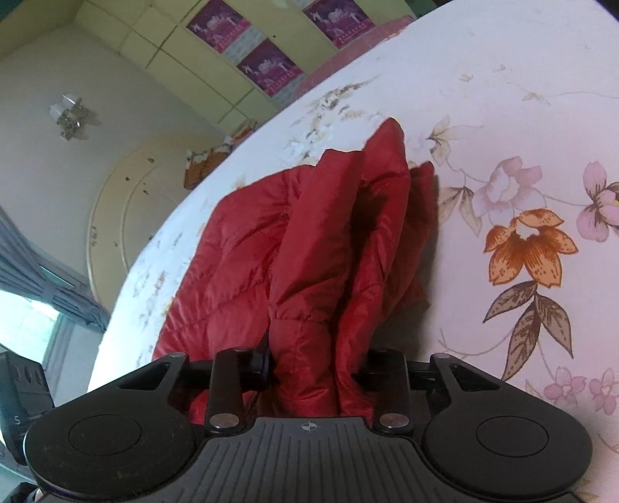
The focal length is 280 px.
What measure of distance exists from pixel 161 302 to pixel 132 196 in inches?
54.04

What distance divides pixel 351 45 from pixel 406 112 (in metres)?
1.804

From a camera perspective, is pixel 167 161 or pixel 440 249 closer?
pixel 440 249

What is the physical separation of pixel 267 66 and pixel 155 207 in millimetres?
1483

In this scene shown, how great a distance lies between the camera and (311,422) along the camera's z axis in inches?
2.39

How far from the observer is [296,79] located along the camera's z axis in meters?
2.066

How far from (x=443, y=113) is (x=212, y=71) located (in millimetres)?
2492

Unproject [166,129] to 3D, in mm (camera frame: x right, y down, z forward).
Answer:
(-1138, -1140, 1966)

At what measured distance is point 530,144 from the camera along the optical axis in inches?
6.11

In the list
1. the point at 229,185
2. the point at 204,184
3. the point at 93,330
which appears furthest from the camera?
the point at 93,330

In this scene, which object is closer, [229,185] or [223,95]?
[229,185]

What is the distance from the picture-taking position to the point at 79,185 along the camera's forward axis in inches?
52.16

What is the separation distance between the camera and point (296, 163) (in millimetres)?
420

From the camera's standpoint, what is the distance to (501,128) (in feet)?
0.596

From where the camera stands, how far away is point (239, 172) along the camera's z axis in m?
0.606

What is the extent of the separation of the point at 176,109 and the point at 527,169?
8.824ft

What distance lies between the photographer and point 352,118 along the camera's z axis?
1.218 ft

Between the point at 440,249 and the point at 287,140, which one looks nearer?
the point at 440,249

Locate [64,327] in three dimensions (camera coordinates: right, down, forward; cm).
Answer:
(-124.3, 30.9, 107.3)

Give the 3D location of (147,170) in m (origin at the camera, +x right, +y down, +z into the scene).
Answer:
(-1.087, -0.673, 1.691)

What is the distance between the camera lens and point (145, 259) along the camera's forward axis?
0.945 metres

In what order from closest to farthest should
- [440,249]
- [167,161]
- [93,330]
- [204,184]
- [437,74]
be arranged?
1. [440,249]
2. [437,74]
3. [204,184]
4. [93,330]
5. [167,161]

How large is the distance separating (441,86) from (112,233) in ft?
5.581
